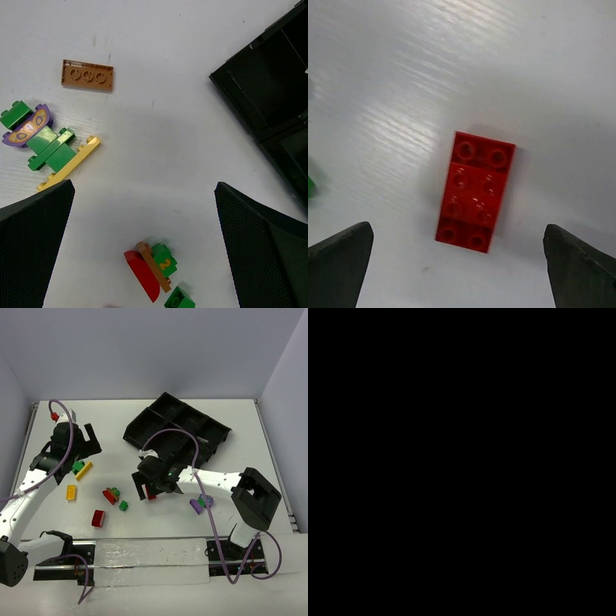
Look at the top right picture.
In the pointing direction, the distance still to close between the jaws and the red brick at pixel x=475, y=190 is 0.028 m.
